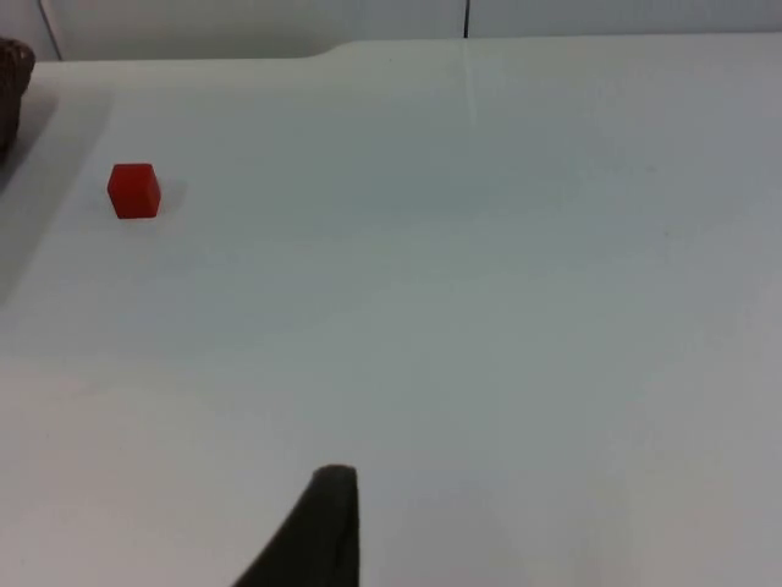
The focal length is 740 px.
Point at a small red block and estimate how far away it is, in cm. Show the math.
Location: (135, 190)
Edges: (133, 164), (133, 218)
Span in pixels = 218 − 164 = 54 px
Real span ≈ 4.0 cm
Distance from the camera = focal length × real span / span in pixels = 740 × 4.0 / 54 = 54.8 cm
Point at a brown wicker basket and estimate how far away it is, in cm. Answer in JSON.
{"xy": [17, 58], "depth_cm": 58.5}
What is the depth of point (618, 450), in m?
0.441
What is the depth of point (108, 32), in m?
0.720
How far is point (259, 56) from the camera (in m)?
0.746
